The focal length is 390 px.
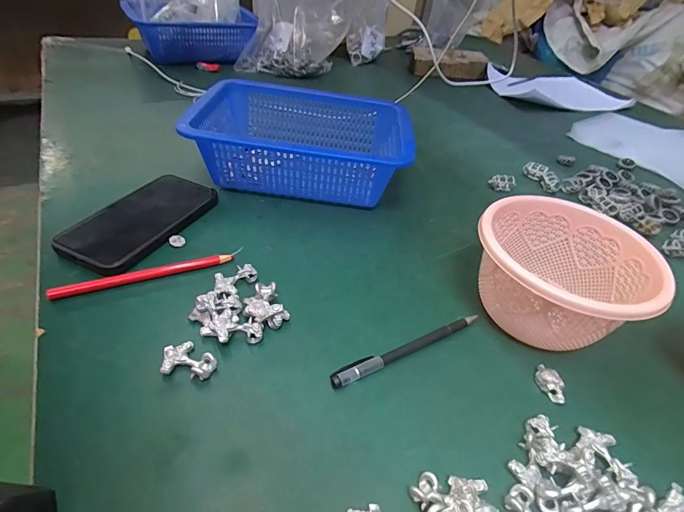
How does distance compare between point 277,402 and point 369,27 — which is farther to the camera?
point 369,27

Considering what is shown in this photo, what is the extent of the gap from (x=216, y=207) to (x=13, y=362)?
0.904m

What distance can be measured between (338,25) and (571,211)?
695 mm

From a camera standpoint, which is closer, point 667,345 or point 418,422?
point 418,422

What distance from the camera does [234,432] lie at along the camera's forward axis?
0.864ft

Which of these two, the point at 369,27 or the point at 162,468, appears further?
the point at 369,27

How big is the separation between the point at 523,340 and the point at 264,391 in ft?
0.732

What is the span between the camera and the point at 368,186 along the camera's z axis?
0.454 meters

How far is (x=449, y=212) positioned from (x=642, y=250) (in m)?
0.217

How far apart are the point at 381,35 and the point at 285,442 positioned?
100.6 centimetres

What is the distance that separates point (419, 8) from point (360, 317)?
105.36 inches

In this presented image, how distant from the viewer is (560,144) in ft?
2.300

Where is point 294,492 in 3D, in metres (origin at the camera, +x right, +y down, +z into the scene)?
(-0.029, 0.147, 0.241)

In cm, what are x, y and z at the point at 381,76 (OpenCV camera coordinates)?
(10.3, -47.3, 102.0)

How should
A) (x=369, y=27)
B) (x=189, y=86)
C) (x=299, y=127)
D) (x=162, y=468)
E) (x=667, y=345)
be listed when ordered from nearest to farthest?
(x=162, y=468)
(x=667, y=345)
(x=299, y=127)
(x=189, y=86)
(x=369, y=27)

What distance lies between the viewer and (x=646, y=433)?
0.295m

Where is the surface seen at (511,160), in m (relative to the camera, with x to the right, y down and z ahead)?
(0.273, -0.154, 0.623)

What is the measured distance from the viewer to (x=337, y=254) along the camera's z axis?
416 mm

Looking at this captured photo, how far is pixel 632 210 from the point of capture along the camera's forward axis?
525 millimetres

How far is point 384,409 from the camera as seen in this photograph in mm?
288

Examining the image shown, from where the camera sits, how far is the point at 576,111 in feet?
2.711

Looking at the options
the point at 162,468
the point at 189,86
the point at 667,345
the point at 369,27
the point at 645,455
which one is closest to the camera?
the point at 162,468

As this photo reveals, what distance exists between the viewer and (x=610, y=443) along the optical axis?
0.281 m
